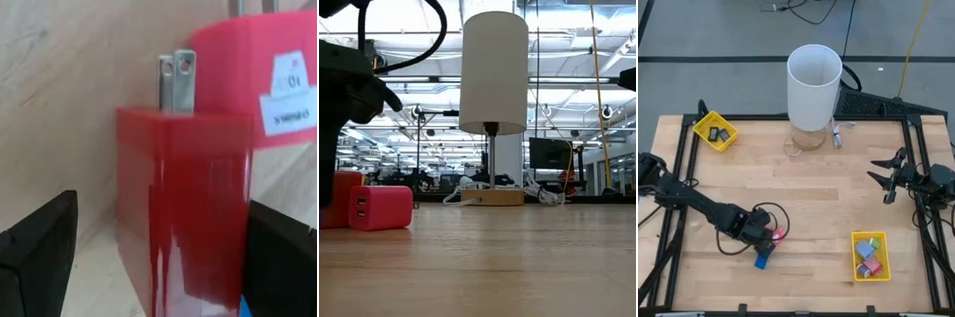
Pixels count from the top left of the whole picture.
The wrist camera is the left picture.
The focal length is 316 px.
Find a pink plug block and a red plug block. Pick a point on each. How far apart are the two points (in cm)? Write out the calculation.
Pink plug block: at (270, 74), depth ≈ 8.9 cm
Red plug block: at (185, 190), depth ≈ 7.7 cm
Offset across the image ≈ 4.1 cm
Depth offset = 8.9 − 7.7 = 1.2 cm
Total distance = √(offset across the image² + depth offset²) = √(4.1² + 1.2²) = 4.3 cm
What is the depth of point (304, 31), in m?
0.089
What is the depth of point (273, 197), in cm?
14.2
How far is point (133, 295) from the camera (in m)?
0.135
